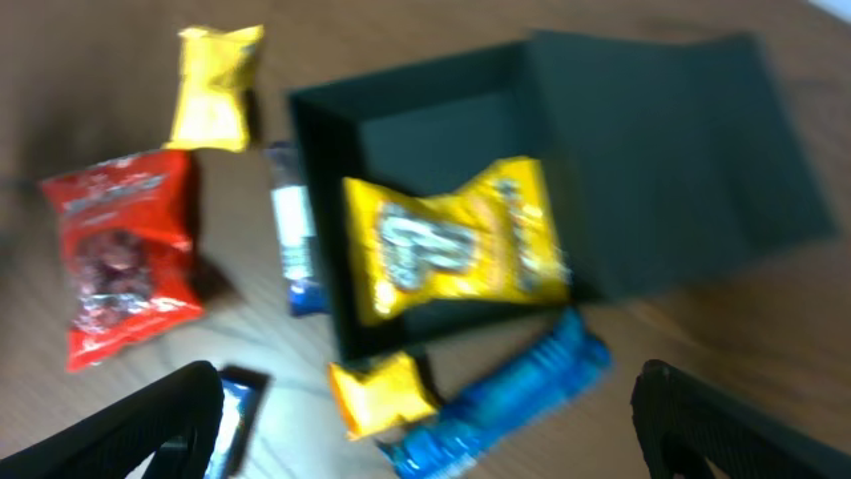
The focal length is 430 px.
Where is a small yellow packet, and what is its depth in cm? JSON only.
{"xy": [382, 397], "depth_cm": 31.2}
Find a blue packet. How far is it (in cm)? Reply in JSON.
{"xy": [541, 379], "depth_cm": 30.0}
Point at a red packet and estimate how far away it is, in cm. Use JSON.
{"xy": [120, 200], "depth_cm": 34.2}
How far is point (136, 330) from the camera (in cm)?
31.6
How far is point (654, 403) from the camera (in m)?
0.084
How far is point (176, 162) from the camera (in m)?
0.359
